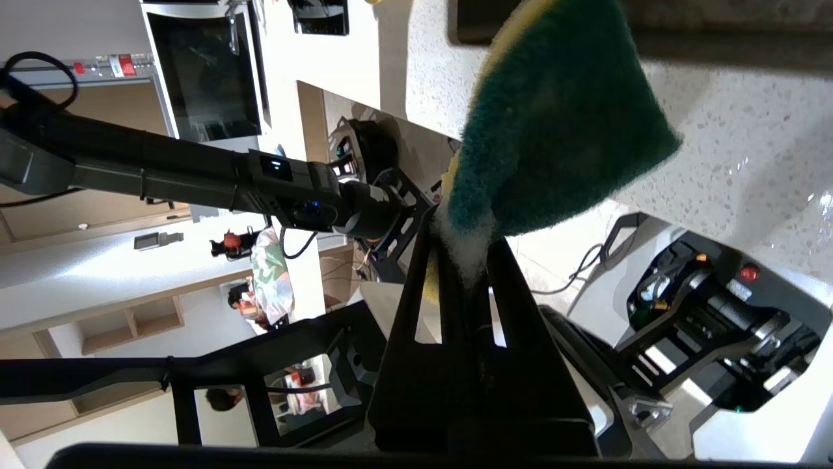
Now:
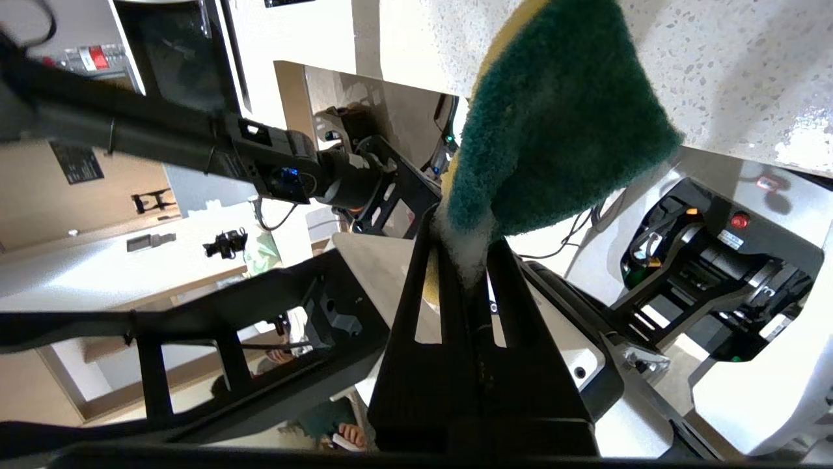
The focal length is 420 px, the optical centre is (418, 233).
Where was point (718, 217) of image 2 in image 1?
[727, 267]
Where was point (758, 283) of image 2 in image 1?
[765, 335]
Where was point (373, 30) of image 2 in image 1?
[404, 74]
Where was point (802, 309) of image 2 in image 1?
[808, 365]
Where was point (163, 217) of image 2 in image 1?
[172, 216]
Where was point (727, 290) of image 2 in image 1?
[733, 340]
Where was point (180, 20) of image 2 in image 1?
[208, 32]
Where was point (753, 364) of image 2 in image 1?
[756, 415]
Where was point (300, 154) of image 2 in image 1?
[323, 186]
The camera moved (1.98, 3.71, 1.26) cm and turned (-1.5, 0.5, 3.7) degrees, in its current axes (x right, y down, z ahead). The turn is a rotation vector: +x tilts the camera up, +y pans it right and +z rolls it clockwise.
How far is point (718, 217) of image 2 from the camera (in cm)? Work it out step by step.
Same point in image 1: (727, 267)
Lens distortion: small
Corrected for the turn = (727, 267) rotated by (1.5, -0.5, -3.7) degrees = (722, 236)
Parallax in y = 236 - 217 = 19 px
Pixels from centre = 236 - 233 = 3 px
Depth = (focal length × move down - pixels from centre × move ahead) / parallax = (420 × 3.71 - 3 × 1.26) / 19 = (1558.2 - 3.78) / 19 = 1554.42 / 19 = 81.8 cm
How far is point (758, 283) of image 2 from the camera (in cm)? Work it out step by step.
Same point in image 1: (765, 335)
Lens distortion: small
Corrected for the turn = (765, 335) rotated by (1.5, -0.5, -3.7) degrees = (762, 301)
Parallax in y = 301 - 283 = 18 px
Pixels from centre = 301 - 233 = 68 px
Depth = (focal length × move down - pixels from centre × move ahead) / parallax = (420 × 3.71 - 68 × 1.26) / 18 = (1558.2 - 85.68) / 18 = 1472.52 / 18 = 81.8 cm
